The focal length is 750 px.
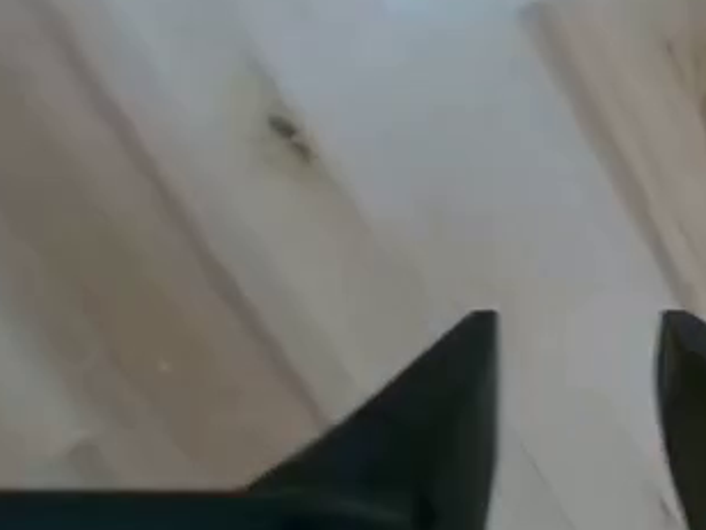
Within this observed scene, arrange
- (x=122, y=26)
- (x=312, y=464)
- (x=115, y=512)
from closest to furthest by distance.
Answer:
(x=115, y=512), (x=312, y=464), (x=122, y=26)

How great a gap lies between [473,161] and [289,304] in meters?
0.045

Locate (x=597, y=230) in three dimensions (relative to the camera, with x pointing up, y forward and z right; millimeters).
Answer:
(7, 154, 52)

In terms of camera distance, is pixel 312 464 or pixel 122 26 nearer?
pixel 312 464

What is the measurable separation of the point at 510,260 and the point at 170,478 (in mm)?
76

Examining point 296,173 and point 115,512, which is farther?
point 296,173

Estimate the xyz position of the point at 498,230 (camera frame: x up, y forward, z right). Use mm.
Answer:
(7, 152, 30)

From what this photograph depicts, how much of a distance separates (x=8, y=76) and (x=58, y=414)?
0.194 feet

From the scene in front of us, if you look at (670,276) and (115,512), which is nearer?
(115,512)

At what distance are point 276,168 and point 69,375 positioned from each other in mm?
51

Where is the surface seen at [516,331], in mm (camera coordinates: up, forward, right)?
(-14, 155, 35)

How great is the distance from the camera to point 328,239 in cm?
14.8

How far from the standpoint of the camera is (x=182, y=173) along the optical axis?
0.473ft

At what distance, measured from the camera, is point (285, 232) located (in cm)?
14.7

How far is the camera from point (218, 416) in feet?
0.492

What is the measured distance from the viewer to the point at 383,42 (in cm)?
14.5

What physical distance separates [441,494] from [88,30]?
11.0 centimetres

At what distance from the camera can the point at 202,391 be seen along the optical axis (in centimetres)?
14.9

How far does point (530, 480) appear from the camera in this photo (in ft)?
0.522

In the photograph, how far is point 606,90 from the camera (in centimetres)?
15.1

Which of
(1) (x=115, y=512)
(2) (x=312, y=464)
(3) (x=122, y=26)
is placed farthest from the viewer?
(3) (x=122, y=26)

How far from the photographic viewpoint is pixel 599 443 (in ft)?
0.525
